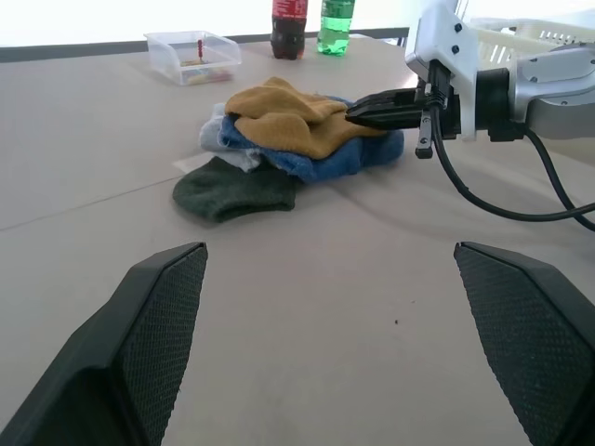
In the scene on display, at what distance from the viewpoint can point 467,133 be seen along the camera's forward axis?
30.2 cm

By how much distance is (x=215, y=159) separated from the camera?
0.328m

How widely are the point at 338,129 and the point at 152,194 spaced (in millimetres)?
173

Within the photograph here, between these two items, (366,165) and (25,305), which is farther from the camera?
(366,165)

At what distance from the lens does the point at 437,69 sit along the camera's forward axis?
0.860ft

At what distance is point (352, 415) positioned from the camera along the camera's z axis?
0.557ft

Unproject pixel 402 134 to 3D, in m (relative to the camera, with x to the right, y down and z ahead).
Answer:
(0.104, -0.091, 0.366)

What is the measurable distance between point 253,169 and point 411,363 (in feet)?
0.641

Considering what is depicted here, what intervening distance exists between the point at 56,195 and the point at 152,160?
9.1 cm

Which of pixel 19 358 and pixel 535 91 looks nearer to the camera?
pixel 19 358

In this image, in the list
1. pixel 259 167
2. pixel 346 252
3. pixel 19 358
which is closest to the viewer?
pixel 19 358

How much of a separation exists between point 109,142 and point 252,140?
0.602ft

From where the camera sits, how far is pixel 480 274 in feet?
0.296

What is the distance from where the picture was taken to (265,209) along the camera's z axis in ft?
0.992

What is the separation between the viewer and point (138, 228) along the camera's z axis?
0.271 meters

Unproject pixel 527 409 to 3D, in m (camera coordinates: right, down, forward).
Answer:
(0.045, 0.036, 0.071)

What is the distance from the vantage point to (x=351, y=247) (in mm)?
269

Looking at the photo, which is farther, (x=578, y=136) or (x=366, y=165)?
(x=366, y=165)

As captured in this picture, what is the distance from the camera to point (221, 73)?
0.574m

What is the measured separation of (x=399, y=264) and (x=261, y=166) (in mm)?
140

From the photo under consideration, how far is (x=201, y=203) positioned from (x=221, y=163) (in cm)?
5.6

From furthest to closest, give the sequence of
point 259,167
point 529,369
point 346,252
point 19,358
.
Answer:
point 259,167
point 346,252
point 19,358
point 529,369

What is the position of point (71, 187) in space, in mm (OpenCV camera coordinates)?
(-192, -32, 307)
